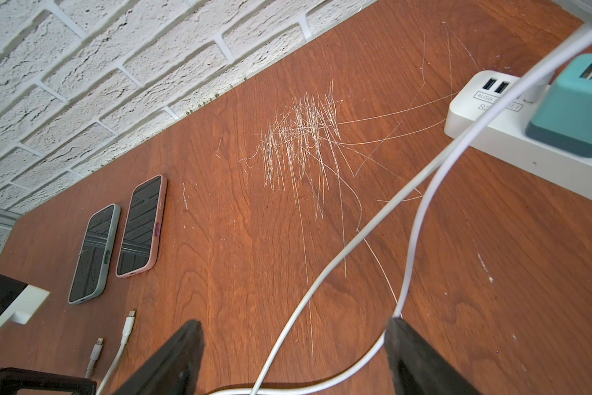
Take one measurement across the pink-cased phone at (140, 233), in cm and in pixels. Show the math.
True span ≈ 15.8 cm
Opposite edges: (134, 274), (150, 179)
Span in the image = sqrt((150 - 134)^2 + (274 - 179)^2) = 96 px
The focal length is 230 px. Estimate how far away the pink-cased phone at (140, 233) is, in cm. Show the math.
Distance from the camera = focal length * true span / span in the image = 230 * 15.8 / 96 = 37.9 cm
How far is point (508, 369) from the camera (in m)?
0.15
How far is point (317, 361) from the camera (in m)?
0.20
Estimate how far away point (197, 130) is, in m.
0.44
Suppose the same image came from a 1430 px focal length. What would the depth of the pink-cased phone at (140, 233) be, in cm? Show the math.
Distance from the camera = focal length * true span / span in the image = 1430 * 15.8 / 96 = 235.4 cm
